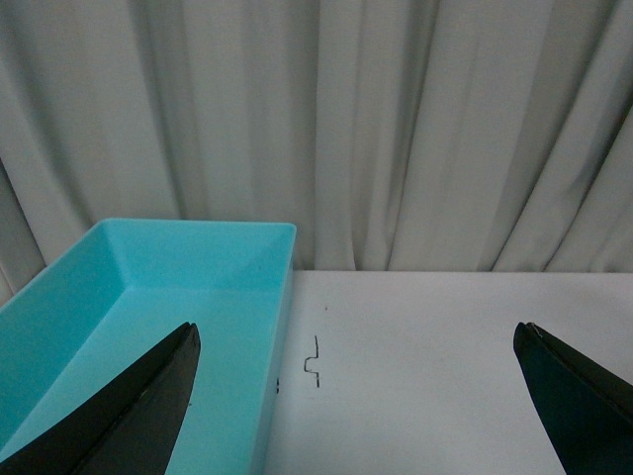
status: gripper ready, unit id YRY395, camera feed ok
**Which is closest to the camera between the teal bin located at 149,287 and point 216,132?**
point 216,132

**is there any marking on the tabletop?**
yes, there's a thin, dark, wiggly line on it, with a small dark speck nearby.

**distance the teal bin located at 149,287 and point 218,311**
roughly 11.1 centimeters

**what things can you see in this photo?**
there's an open bin, a white table, a grey curtain and two dark gripper fingers at the edges.

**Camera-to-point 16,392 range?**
roughly 35.1 centimeters

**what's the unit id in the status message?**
the unit id is YRY395.

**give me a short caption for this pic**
gripper view of a table and bin

